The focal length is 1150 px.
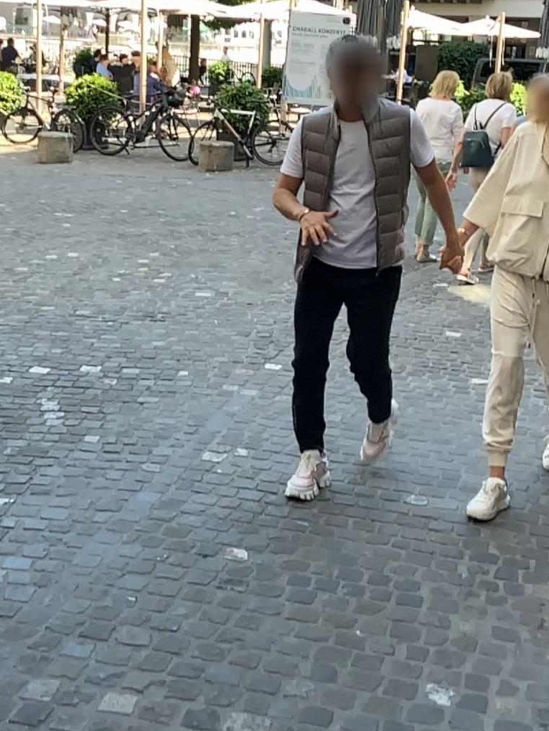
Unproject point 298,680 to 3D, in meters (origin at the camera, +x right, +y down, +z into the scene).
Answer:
(0.06, 0.83, 3.14)

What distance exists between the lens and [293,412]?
14.7ft

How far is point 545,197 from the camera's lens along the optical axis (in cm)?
423

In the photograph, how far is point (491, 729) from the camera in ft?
9.69

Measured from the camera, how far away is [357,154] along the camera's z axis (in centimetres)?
414

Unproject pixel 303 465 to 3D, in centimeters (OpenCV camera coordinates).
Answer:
(11, 37, 435)

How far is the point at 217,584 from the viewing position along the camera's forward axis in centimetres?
369

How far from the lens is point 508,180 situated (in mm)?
4281

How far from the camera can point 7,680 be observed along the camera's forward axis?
3054mm

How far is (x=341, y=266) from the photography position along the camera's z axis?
13.9 ft

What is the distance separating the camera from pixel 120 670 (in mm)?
3138
